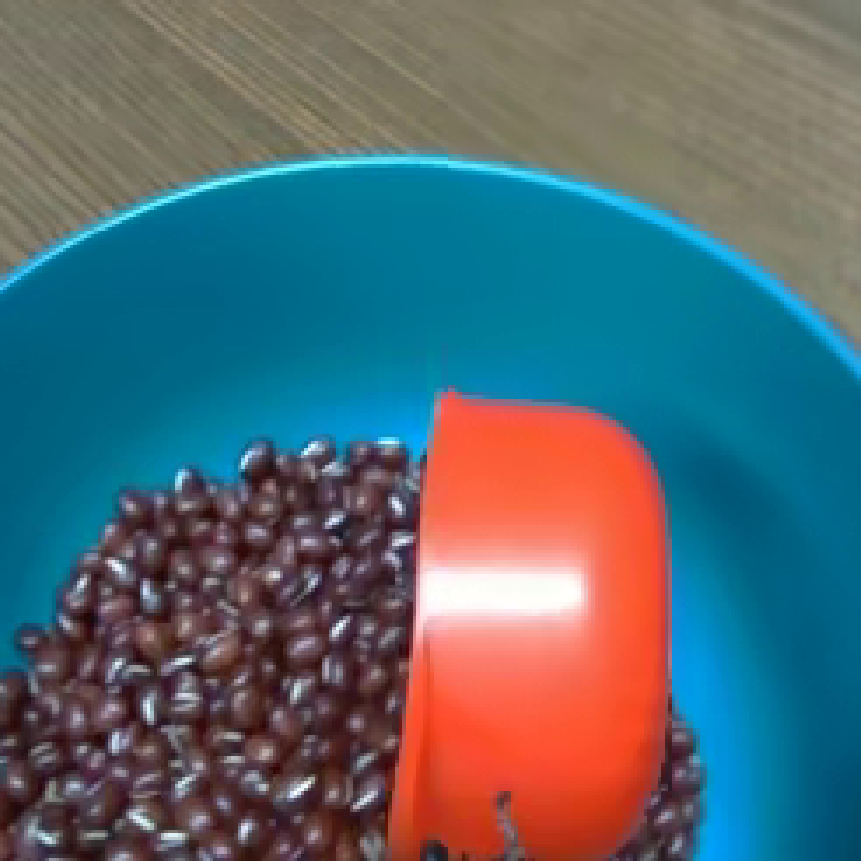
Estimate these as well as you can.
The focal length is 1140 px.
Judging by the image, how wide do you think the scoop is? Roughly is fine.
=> 0.03 m
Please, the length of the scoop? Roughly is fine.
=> 0.05 m
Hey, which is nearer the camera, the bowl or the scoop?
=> the scoop
